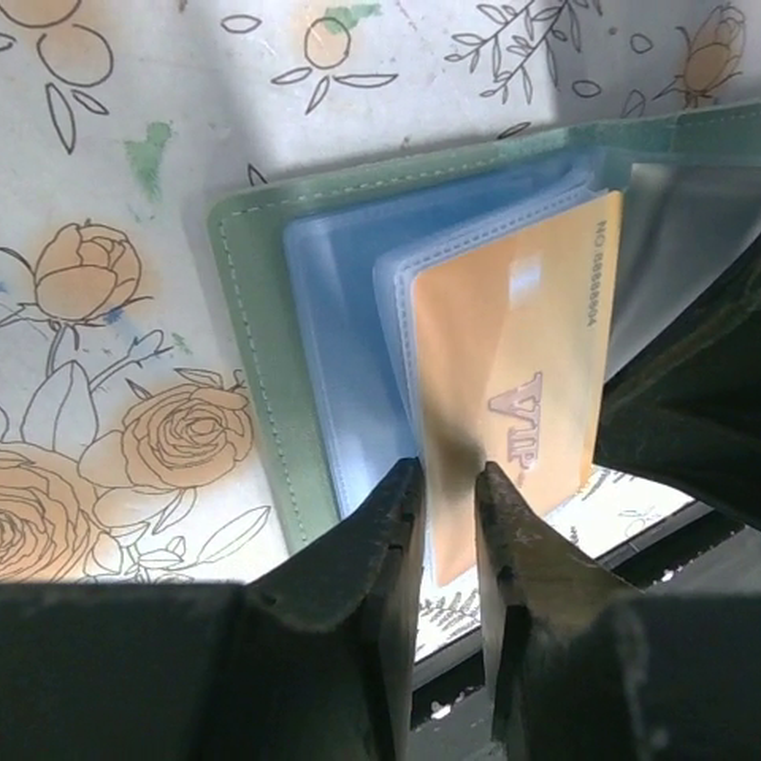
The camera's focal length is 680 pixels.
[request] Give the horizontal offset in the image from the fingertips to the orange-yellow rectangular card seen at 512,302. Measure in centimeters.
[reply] Right: 1.3 centimetres
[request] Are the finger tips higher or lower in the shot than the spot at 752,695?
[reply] Higher
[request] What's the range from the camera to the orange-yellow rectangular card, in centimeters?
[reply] 13.8 centimetres
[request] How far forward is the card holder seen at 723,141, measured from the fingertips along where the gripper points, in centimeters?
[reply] 7.5 centimetres
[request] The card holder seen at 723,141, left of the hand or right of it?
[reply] Right
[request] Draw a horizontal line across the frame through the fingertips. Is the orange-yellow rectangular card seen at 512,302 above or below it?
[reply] Above
